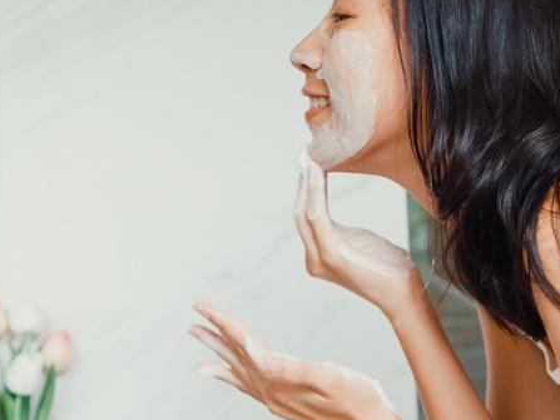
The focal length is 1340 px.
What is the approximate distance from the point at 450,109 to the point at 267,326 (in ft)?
2.20

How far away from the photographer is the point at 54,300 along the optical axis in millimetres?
1570

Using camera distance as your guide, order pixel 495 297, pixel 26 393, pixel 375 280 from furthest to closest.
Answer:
pixel 26 393
pixel 375 280
pixel 495 297

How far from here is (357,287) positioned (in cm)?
105

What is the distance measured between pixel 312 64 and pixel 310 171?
8 cm

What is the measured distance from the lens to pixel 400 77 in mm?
952

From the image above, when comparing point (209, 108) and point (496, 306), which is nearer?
point (496, 306)

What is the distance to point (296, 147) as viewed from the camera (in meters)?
1.55

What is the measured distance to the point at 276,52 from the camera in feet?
5.14

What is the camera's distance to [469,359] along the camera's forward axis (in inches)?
66.9

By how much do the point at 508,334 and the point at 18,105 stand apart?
0.80 m

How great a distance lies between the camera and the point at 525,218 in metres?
0.83

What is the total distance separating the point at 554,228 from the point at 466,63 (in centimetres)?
17

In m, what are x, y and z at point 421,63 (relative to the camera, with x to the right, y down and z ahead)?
(0.10, -0.10, 0.94)

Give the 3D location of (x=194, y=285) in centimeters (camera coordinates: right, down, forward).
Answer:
(-10, 9, 157)

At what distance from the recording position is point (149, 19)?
1.58m

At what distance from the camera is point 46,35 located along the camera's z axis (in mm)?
1578

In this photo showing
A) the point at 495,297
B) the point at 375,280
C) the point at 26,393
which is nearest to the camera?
the point at 495,297

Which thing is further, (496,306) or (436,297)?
(436,297)

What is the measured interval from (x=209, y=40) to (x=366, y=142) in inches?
24.9

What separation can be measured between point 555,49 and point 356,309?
673mm

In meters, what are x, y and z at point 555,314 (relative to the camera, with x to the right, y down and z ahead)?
(0.16, 0.06, 0.79)

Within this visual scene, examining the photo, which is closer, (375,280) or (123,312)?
(375,280)
